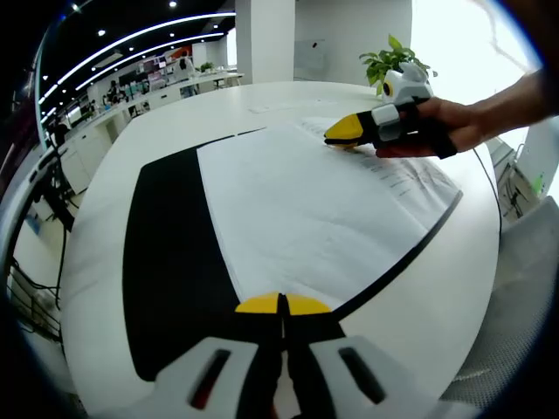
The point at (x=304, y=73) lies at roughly 276 cm from the camera.
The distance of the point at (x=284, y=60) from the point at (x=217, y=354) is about 316 cm.
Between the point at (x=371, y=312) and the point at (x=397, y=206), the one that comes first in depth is the point at (x=371, y=312).
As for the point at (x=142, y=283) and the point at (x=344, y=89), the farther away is the point at (x=344, y=89).
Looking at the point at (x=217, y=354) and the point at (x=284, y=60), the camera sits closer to the point at (x=217, y=354).
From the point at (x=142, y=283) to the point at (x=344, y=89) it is 112 cm.
